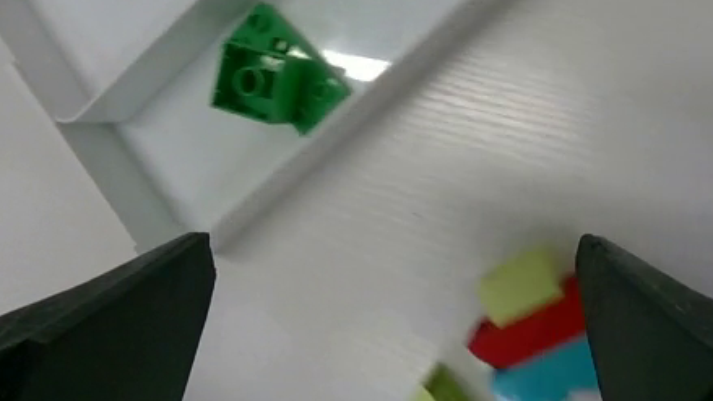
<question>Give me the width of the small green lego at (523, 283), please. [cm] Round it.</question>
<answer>Roughly 2 cm</answer>
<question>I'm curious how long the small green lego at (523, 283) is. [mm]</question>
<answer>Roughly 34 mm</answer>
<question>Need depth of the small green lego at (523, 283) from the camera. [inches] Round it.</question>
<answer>Roughly 10 in</answer>
